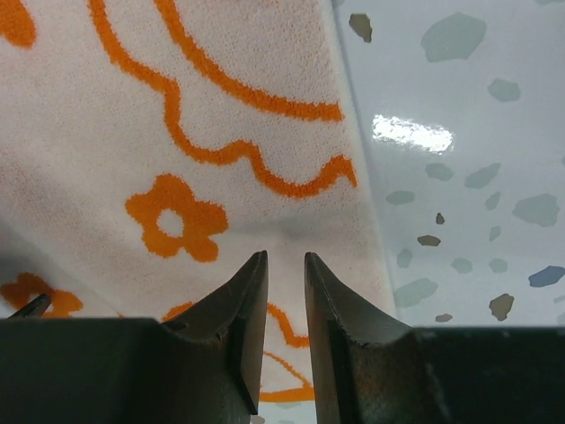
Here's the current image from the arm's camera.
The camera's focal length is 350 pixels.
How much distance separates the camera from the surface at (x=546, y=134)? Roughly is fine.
128 mm

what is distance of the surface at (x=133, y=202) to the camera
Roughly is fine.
169 mm

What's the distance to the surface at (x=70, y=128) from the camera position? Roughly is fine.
151 mm

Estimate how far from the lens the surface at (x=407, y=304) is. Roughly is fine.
183 mm

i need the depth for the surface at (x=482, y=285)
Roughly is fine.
170 mm

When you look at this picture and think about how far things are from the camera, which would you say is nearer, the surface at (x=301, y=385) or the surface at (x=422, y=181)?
the surface at (x=422, y=181)

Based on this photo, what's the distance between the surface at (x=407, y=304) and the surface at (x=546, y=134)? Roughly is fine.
100 mm

